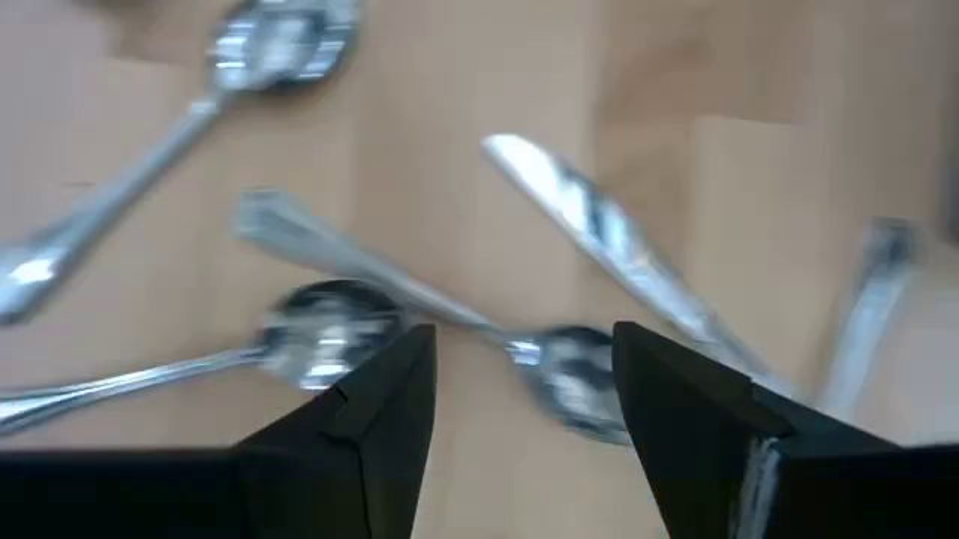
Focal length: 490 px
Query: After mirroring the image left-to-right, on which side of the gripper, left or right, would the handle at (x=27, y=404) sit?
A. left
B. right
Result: B. right
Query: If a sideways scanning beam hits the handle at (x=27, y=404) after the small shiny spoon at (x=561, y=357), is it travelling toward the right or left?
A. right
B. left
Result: B. left
